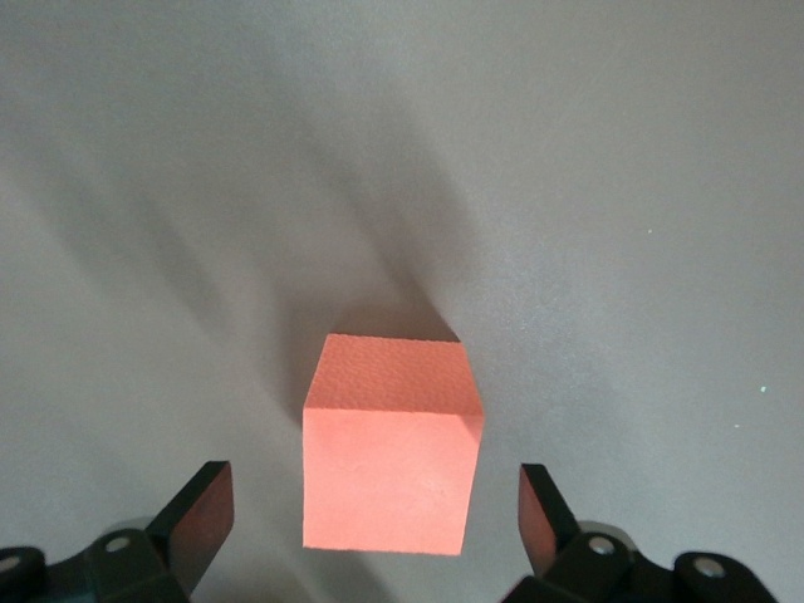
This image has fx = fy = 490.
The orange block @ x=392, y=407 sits 164 mm from the camera.
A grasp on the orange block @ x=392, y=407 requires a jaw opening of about 60 mm.
